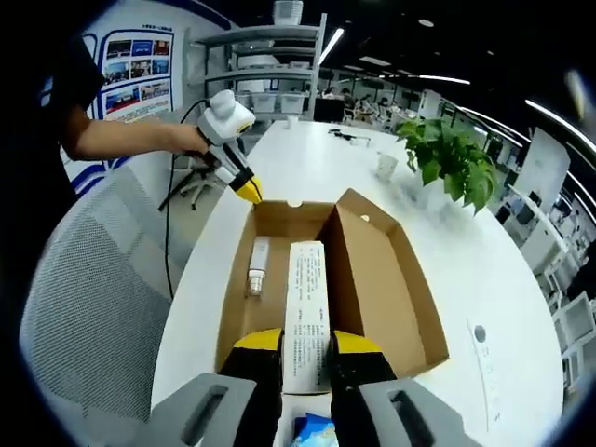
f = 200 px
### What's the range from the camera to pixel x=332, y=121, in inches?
91.4in

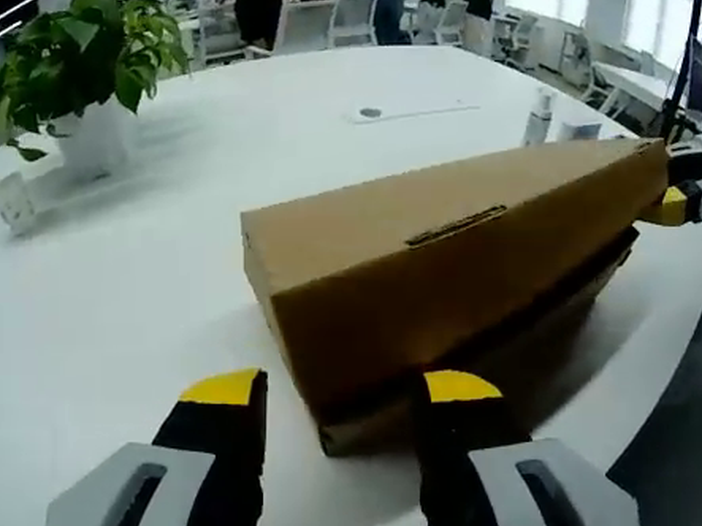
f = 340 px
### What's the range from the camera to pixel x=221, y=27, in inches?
88.6in

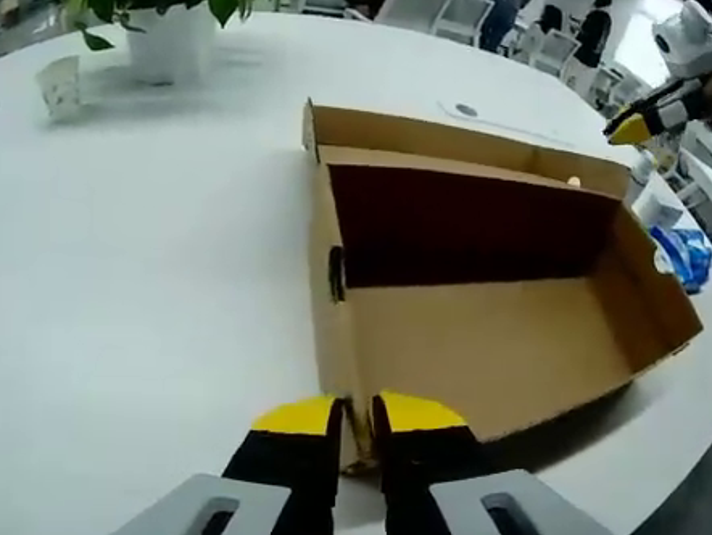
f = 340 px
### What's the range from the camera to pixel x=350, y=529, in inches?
5.8in

